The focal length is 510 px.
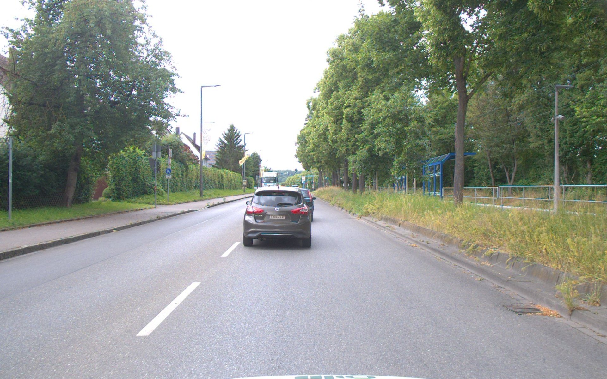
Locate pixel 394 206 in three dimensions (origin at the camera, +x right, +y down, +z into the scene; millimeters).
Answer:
(3471, 777, 20585)

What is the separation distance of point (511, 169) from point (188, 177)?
112ft

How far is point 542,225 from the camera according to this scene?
866 cm

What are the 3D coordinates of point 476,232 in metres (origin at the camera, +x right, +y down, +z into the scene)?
(3.73, 0.98, 11.30)

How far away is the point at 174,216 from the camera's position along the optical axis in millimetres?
27262

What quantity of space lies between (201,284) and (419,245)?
768 cm

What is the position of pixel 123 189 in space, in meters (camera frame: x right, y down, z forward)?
(-13.80, 0.25, 38.04)

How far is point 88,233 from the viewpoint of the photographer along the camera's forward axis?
649 inches

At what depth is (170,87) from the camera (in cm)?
2975

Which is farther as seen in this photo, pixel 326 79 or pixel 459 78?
pixel 326 79

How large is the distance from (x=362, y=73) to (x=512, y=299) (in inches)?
465

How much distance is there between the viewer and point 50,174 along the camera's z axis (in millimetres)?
25175

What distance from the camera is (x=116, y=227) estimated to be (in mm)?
18735

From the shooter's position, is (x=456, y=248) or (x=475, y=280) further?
(x=456, y=248)

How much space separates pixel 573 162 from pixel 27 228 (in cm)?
3517

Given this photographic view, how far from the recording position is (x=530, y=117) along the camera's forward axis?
37451mm

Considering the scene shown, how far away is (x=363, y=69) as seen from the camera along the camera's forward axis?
55.7ft

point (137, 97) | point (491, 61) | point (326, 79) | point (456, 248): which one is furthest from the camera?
point (326, 79)

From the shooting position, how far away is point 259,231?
1242 cm

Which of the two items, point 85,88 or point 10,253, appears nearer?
point 10,253

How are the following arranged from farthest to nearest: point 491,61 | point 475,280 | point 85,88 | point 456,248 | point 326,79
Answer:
point 326,79 → point 85,88 → point 456,248 → point 491,61 → point 475,280

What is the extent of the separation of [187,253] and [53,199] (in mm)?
17723

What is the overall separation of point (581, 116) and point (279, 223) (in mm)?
25858
